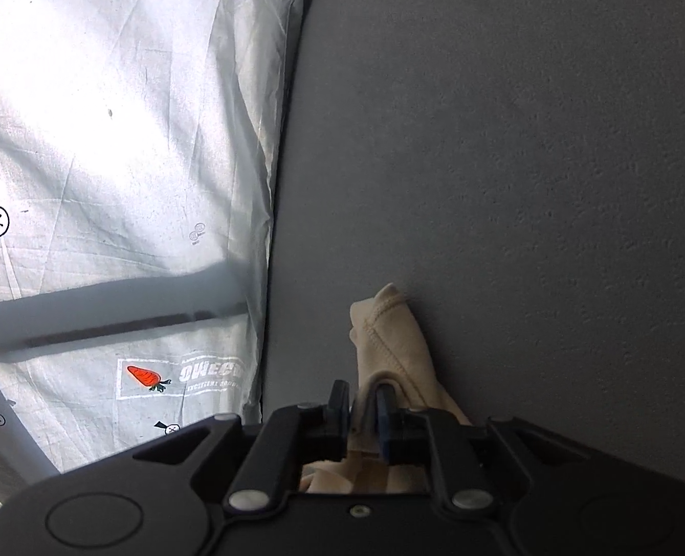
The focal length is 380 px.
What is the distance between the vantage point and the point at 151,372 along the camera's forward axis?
42.4 cm

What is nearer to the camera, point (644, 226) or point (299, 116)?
point (644, 226)

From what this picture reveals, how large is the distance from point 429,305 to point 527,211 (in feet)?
0.222

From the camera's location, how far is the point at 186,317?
38.8 cm

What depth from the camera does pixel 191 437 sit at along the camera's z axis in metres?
0.080

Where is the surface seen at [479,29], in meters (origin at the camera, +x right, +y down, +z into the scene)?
(0.051, -0.098, 0.119)

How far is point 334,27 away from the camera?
216 mm

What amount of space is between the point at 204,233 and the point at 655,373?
14.26 inches

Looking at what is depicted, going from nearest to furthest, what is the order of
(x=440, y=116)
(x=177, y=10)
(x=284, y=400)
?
(x=440, y=116), (x=177, y=10), (x=284, y=400)

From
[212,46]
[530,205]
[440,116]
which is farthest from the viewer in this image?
[212,46]

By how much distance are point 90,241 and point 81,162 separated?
0.076 m

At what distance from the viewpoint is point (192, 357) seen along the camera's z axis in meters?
0.440

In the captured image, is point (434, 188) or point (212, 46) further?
point (212, 46)

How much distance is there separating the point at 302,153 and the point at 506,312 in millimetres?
206

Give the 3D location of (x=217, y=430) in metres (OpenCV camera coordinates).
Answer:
(-0.030, 0.035, 0.081)

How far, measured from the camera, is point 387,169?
7.35 inches

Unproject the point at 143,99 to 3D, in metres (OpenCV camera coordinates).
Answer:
(-0.165, -0.148, 0.258)

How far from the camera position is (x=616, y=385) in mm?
90

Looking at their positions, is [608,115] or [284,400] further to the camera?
[284,400]

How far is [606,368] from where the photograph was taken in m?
0.094

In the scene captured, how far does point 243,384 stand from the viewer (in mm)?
501

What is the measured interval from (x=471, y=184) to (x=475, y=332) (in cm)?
5.9

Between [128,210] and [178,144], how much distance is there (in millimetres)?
72
